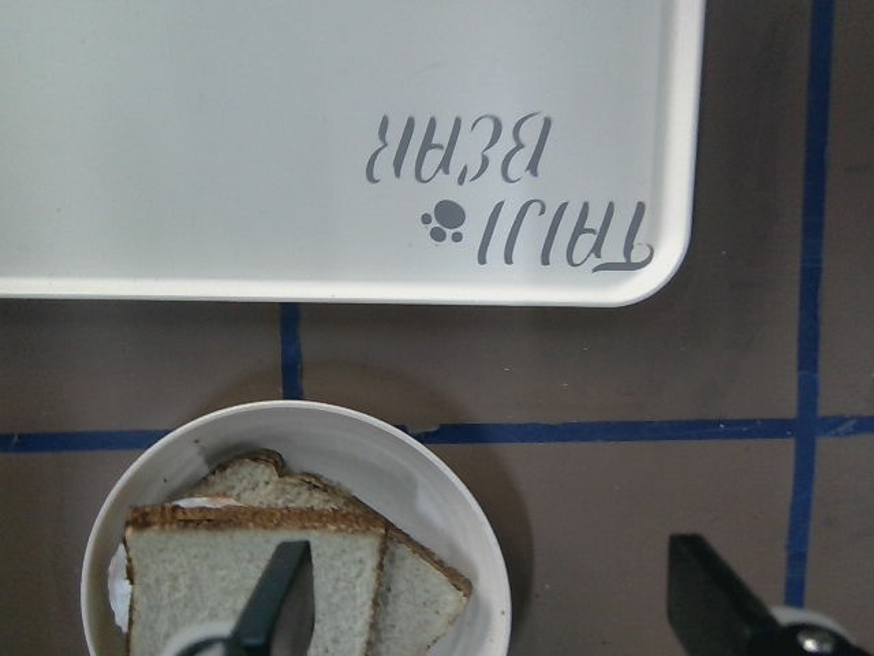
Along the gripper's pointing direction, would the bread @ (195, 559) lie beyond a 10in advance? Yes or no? No.
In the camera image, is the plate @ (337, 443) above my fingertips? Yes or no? Yes.
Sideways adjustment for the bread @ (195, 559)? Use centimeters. 11.7cm to the left.
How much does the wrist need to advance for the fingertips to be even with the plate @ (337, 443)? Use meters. Approximately 0.136m.
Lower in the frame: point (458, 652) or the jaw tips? Point (458, 652).
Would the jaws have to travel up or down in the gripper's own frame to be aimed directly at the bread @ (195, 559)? Down.
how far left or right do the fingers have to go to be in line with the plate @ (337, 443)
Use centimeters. 6.0cm to the left.
